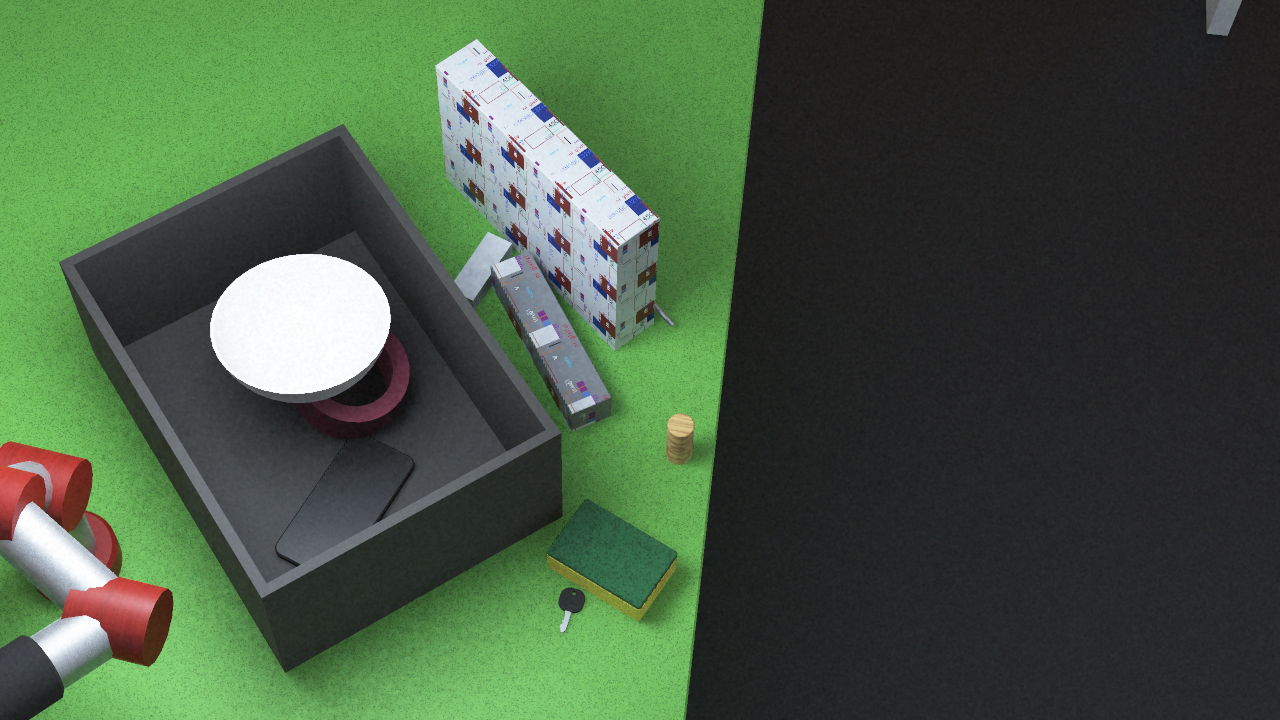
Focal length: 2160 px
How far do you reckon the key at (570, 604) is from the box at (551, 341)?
Approximately 0.27 m.
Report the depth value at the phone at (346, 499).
Approximately 2.06 m.
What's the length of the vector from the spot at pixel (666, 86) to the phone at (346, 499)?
Approximately 0.59 m.
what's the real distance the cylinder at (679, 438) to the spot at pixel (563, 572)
Approximately 0.17 m.
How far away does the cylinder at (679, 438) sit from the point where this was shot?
Approximately 2.06 m.
